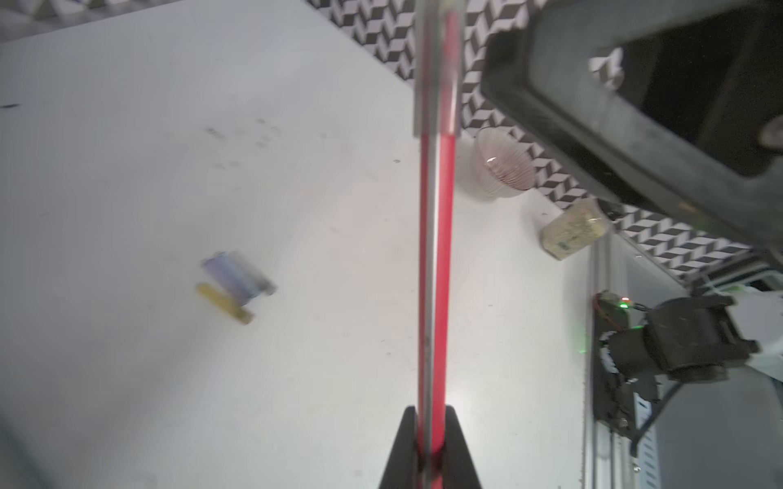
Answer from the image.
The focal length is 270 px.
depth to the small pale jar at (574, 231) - 42 cm
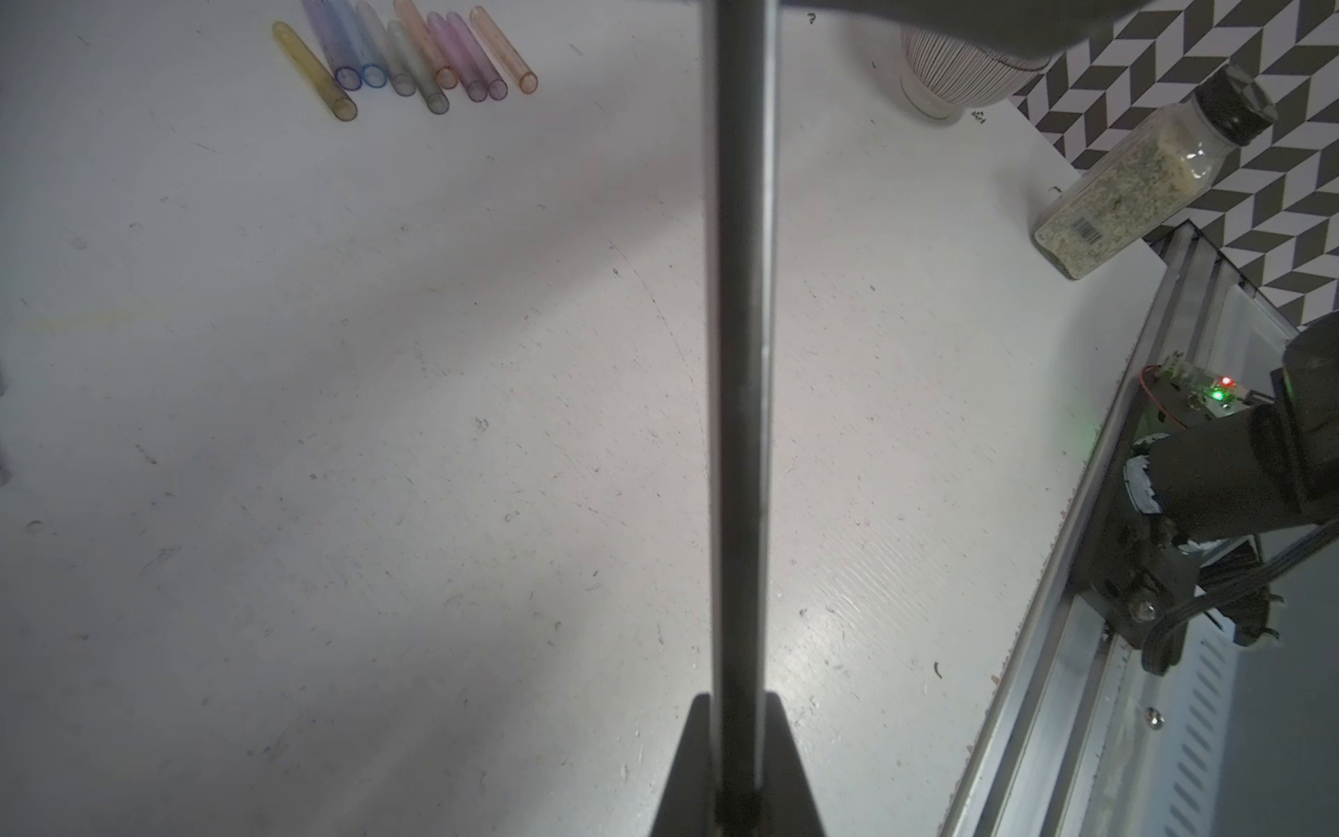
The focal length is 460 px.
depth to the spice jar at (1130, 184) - 31 cm
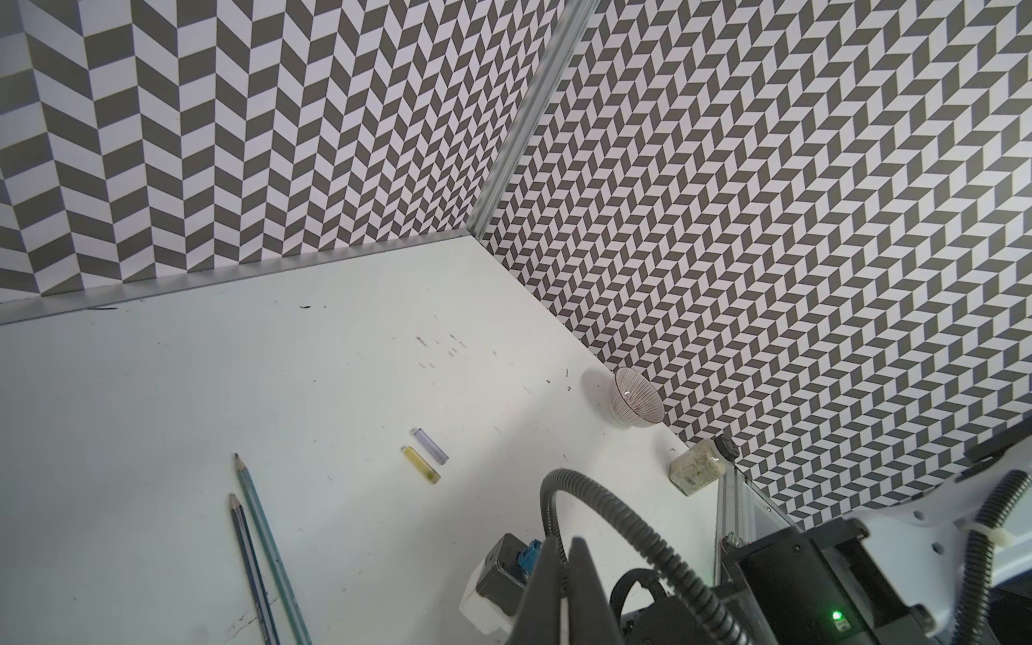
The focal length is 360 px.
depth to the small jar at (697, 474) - 61 cm
